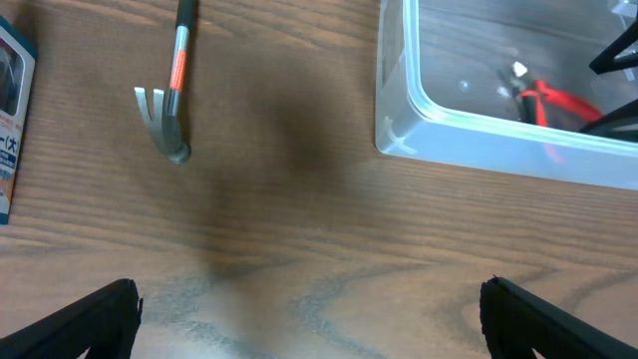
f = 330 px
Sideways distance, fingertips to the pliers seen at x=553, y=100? About 23.0cm right.
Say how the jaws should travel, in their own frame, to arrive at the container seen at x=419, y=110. It's 5.4cm right, 2.9cm up and 10.4cm forward in the gripper's frame.
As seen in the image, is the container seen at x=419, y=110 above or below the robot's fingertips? In the image, the container seen at x=419, y=110 is above the robot's fingertips.
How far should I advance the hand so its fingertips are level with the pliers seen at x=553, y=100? About 24.8cm.
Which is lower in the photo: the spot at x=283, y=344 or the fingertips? The spot at x=283, y=344 is lower in the photo.
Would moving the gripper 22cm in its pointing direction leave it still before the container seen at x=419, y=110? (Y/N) N.
